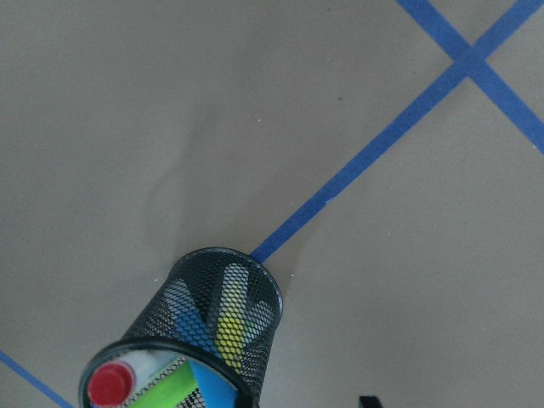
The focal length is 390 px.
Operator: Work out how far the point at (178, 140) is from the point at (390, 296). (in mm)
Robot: Approximately 164 millimeters.
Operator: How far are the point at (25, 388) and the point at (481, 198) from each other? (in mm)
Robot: Approximately 387 millimeters.
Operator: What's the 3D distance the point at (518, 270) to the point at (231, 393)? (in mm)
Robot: Approximately 178 millimeters.
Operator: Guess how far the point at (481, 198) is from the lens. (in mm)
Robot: Approximately 220 millimeters.
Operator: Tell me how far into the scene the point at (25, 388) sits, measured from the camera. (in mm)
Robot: Approximately 337 millimeters.
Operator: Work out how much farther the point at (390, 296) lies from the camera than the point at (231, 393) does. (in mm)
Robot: Approximately 69 millimeters.
